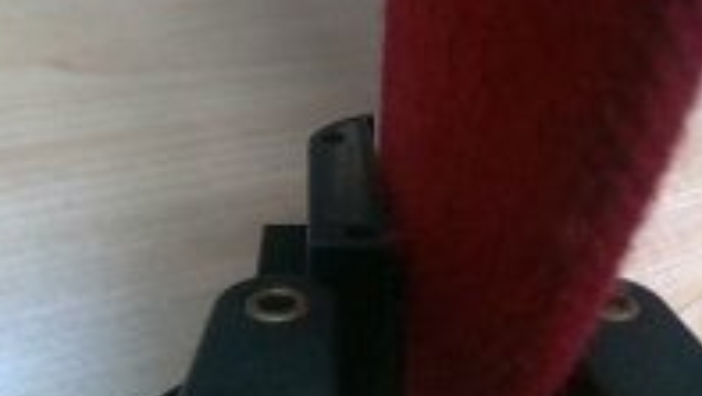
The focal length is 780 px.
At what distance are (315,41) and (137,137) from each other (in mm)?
57

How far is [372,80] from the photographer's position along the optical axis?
0.202m

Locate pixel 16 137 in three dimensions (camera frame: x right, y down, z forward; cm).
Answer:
(-7.5, -1.4, 17.1)

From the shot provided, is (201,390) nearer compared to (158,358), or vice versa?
(201,390)

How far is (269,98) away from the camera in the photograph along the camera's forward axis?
0.629 ft

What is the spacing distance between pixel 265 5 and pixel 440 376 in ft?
0.490

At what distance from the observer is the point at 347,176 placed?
0.097 metres

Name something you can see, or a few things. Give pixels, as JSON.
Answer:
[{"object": "red cap", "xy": [568, 87]}]

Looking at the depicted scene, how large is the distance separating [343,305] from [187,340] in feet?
0.260

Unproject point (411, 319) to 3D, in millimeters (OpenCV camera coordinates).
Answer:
(6, 13, 84)

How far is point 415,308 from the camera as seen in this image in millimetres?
83

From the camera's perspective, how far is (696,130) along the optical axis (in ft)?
0.706

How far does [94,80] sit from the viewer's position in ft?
0.603

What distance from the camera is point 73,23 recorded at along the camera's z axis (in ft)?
0.631

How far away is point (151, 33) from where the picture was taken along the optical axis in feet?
0.642

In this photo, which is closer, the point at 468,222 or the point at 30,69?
the point at 468,222

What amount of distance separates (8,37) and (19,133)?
3.0cm

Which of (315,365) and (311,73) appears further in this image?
(311,73)
